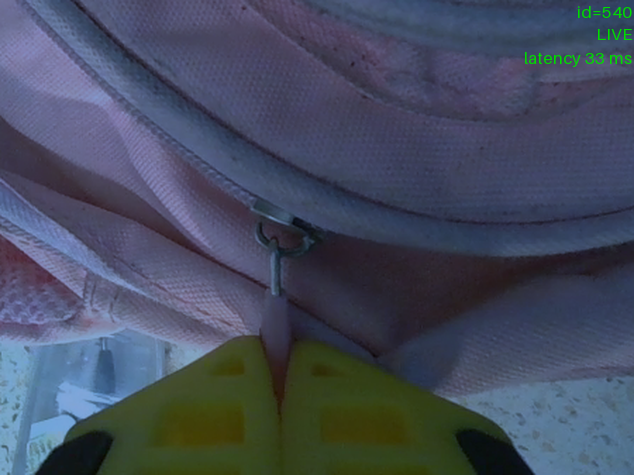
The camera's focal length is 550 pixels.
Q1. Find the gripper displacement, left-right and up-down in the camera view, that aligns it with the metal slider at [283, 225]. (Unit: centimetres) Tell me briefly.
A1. 0.0 centimetres right and 2.1 centimetres up, then it's aligned.

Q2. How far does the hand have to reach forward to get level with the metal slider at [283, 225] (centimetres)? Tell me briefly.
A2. 1.2 centimetres in the pointing direction.

